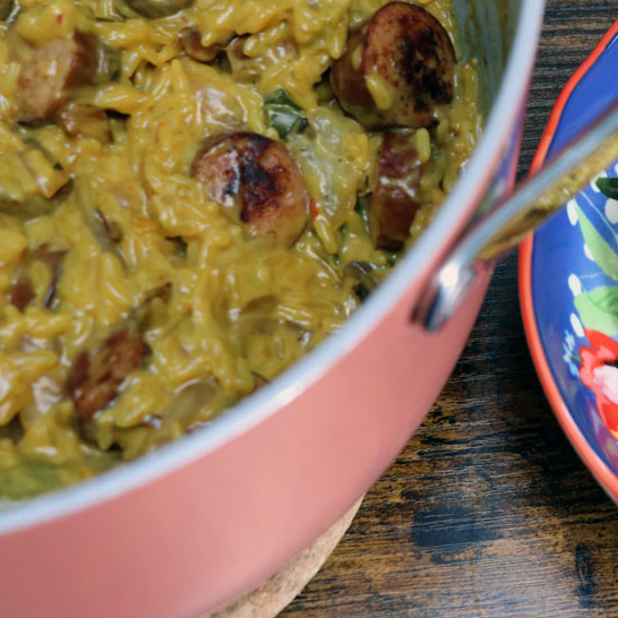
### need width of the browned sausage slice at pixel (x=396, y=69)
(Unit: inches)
1.1

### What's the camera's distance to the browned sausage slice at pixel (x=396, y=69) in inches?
13.3

